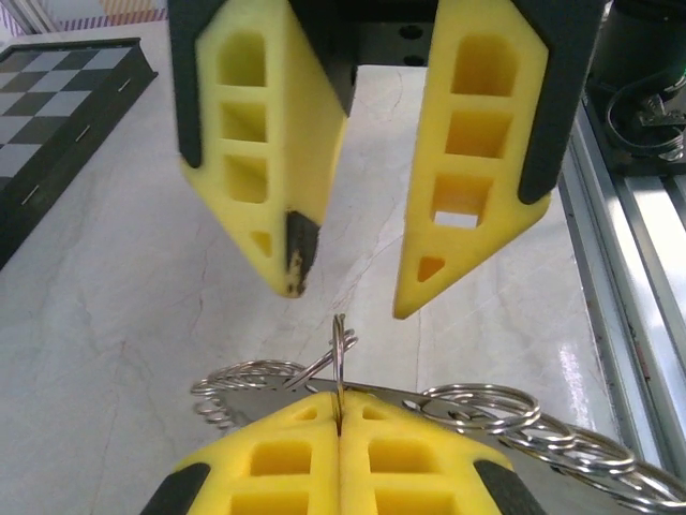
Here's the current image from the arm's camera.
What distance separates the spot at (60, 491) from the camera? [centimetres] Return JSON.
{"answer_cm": 21.9}
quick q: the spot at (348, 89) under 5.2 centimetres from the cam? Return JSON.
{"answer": false}
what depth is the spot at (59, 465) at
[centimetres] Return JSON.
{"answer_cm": 22.8}
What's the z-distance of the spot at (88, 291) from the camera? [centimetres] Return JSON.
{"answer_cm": 30.1}
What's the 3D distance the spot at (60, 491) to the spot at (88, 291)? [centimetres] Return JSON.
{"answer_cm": 13.3}
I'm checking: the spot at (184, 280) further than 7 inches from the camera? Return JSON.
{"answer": true}
